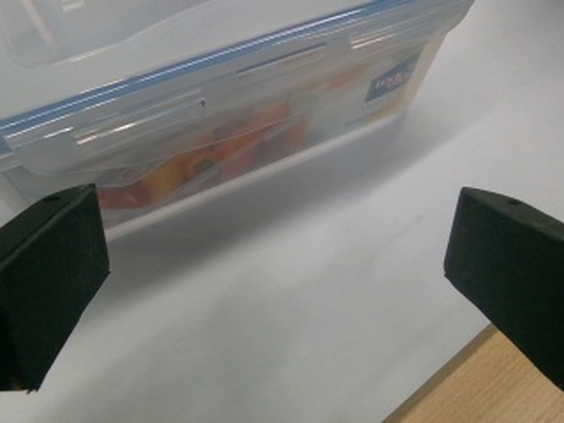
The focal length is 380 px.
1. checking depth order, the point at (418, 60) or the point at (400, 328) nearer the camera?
the point at (400, 328)
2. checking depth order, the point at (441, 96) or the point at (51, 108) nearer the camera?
the point at (51, 108)
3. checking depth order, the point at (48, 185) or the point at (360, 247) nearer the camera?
the point at (48, 185)
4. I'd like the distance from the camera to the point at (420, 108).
0.20 m
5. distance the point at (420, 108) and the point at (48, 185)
0.17 m
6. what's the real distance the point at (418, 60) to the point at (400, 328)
0.11 m
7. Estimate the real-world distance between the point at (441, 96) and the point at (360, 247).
0.10 m
